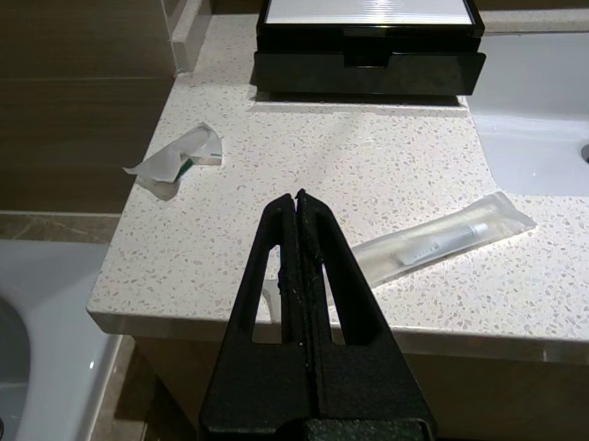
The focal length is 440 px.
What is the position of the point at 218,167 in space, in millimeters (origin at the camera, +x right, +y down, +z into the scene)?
(-71, -48, 397)

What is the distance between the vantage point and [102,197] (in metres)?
0.659

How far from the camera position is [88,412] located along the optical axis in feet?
1.578

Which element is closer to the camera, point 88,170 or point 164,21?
point 164,21

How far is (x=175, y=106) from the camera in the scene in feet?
1.497

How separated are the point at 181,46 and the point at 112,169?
0.749 feet

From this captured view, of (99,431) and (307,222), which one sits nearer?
(307,222)

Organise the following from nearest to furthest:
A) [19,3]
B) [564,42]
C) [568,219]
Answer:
[568,219] < [19,3] < [564,42]

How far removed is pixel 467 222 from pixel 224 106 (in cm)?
26.5

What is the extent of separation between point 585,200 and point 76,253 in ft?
1.979

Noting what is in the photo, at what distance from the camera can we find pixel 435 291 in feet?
1.034

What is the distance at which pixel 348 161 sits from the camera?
40.1cm

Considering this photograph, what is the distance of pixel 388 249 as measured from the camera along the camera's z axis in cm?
32.8

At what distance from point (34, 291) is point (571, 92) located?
0.781m

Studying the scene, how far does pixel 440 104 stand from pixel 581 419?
0.321m

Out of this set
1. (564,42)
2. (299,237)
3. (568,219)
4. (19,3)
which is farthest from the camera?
(564,42)

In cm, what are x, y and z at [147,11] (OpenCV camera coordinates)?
(-15.2, -21.4, 44.0)

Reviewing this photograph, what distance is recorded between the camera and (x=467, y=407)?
403 millimetres

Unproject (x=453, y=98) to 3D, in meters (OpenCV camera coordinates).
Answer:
(0.160, -0.124, 0.461)

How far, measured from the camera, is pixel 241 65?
0.509 metres

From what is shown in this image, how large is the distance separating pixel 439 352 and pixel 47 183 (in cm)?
59.8

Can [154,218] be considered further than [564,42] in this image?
No

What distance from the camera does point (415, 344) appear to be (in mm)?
307
